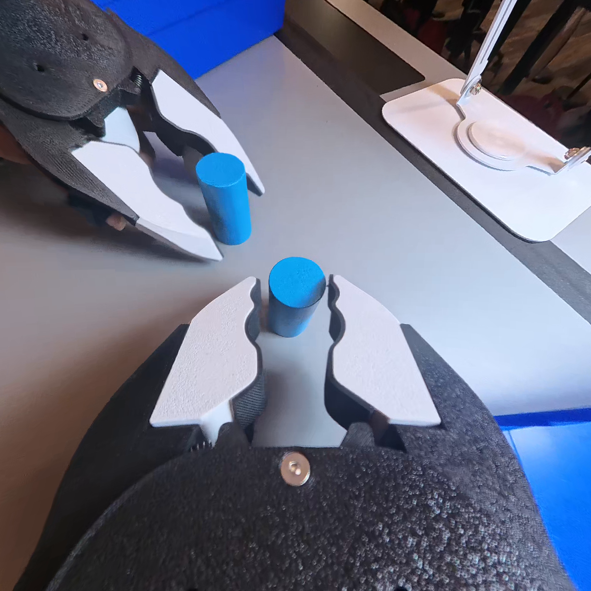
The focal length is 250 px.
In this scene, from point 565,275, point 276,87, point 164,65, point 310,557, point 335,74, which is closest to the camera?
point 310,557

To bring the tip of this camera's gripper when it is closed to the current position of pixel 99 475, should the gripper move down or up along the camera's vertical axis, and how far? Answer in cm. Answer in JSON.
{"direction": "down", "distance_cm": 4.6}

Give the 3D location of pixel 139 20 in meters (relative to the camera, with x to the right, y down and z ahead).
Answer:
(-0.132, -0.233, 0.210)

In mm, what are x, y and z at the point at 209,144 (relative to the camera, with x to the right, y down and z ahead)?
(-58, -102, 168)

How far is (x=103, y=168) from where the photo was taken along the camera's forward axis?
13.3 centimetres

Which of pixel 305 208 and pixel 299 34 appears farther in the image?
pixel 299 34

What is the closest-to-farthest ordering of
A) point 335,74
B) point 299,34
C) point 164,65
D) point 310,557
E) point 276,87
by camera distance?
point 310,557, point 164,65, point 276,87, point 335,74, point 299,34

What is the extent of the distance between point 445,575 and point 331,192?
0.242m

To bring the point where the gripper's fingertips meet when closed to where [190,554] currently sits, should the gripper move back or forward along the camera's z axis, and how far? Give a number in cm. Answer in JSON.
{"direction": "back", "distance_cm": 10.5}

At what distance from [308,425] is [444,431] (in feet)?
0.363

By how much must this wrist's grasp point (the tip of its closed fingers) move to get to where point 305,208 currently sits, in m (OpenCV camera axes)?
(0.009, -0.071, 0.080)

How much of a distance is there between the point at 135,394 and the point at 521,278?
0.933 ft

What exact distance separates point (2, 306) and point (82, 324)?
0.054 metres

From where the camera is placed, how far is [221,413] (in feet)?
0.213

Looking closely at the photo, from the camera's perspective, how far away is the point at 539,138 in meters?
0.289

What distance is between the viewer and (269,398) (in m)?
0.159

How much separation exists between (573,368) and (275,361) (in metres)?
0.224

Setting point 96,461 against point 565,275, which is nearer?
point 96,461

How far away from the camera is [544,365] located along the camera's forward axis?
185 mm

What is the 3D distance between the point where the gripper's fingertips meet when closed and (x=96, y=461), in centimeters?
10.9

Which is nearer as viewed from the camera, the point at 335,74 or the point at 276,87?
the point at 276,87

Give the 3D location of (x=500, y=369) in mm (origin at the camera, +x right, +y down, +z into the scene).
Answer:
(150, 54, 181)

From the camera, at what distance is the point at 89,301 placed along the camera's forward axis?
173mm

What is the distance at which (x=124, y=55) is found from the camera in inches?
5.36

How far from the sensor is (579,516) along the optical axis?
0.148 meters

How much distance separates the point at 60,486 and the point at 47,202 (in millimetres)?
243

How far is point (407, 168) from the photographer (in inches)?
10.13
